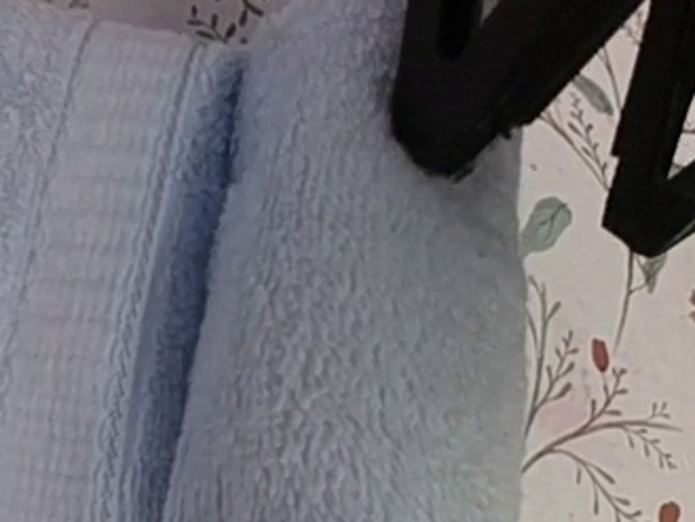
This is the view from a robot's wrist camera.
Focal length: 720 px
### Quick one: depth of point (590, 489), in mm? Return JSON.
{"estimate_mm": 148}

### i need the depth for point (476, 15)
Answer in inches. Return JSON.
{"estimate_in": 3.9}

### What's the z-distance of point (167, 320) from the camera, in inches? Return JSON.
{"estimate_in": 4.9}

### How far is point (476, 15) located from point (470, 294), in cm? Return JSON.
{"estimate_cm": 4.0}

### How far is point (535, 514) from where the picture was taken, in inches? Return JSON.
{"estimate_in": 5.5}

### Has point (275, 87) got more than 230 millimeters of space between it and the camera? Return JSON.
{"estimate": false}

